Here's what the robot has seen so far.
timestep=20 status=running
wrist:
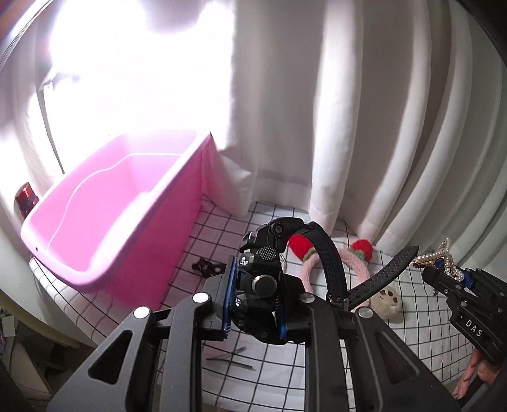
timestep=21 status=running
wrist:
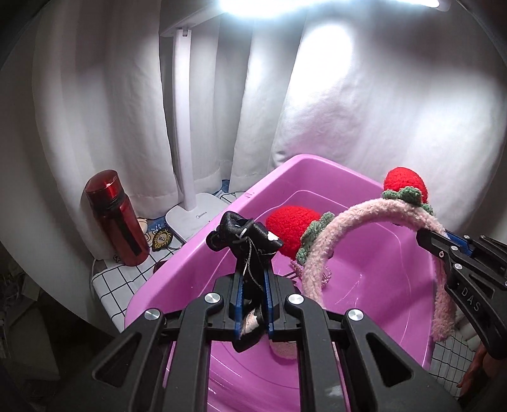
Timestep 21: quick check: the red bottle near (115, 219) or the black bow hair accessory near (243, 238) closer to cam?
the black bow hair accessory
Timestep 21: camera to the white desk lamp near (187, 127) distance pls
314 mm
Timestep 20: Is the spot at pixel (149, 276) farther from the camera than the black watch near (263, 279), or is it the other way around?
the spot at pixel (149, 276)
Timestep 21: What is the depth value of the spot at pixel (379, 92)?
226 mm
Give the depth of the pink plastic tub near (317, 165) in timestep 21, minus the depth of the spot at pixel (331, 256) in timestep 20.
202 mm
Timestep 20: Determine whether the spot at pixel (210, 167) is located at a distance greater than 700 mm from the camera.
no
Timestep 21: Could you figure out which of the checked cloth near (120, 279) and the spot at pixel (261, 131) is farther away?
the spot at pixel (261, 131)
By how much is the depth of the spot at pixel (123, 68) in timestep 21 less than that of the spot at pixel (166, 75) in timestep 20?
122 mm
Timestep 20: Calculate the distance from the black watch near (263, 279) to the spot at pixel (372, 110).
344 mm
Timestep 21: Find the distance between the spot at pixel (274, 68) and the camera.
286 mm
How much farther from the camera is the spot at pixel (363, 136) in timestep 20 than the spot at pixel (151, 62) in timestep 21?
106 mm
